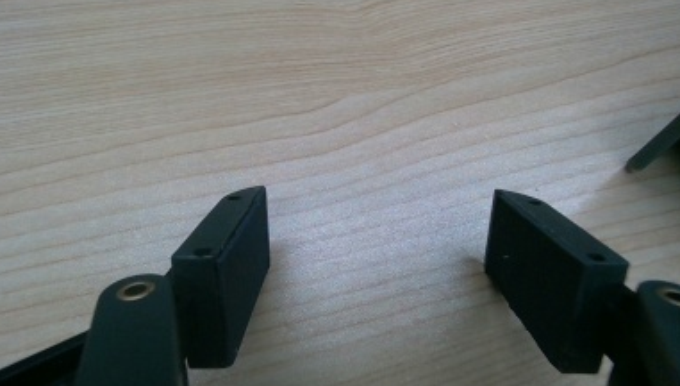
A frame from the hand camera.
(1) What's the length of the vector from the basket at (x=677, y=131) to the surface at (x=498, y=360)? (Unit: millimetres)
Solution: 78 mm
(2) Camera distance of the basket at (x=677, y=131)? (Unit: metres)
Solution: 0.103 m
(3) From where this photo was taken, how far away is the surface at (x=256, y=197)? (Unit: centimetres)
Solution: 8.9 cm
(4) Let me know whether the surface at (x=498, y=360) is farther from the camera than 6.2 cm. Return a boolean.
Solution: true
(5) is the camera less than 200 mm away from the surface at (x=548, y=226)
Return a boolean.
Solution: true
